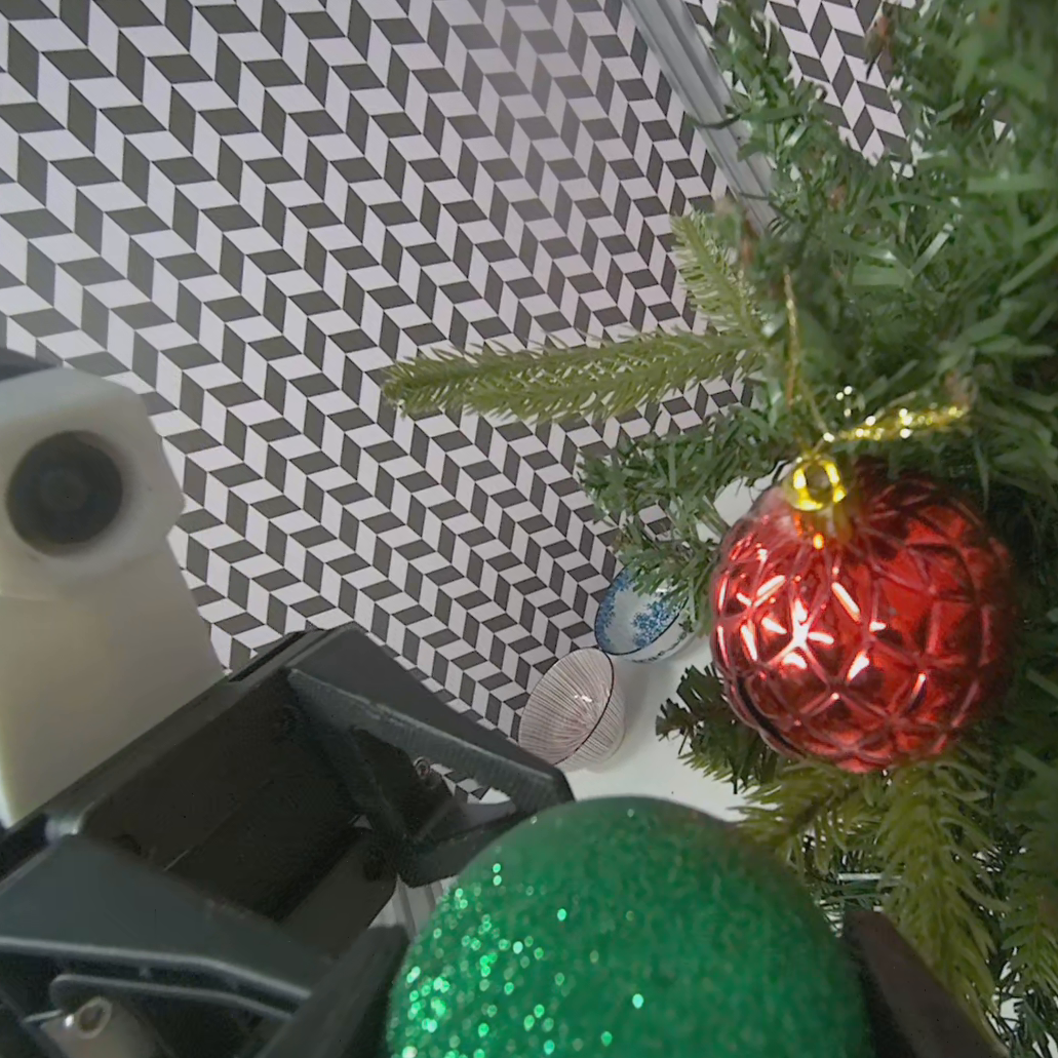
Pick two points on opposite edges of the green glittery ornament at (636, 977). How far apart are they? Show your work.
Actual size ≈ 5.0 cm
Opposite edges: (397, 977), (857, 977)
Size in pixels = 857 - 397 = 460 px
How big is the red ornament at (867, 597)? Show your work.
Actual size ≈ 4.9 cm
Opposite edges: (825, 761), (899, 478)
Size in pixels = sqrt((899 - 825)^2 + (761 - 478)^2) = 293 px
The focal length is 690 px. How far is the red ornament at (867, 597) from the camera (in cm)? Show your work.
Depth = focal length * actual size / size in pixels = 690 * 4.9 / 293 = 11.5 cm
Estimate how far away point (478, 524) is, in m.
0.717
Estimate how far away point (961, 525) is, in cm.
11.6
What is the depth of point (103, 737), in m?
0.152
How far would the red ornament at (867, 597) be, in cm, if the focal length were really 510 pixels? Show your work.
Depth = focal length * actual size / size in pixels = 510 * 4.9 / 293 = 8.5 cm
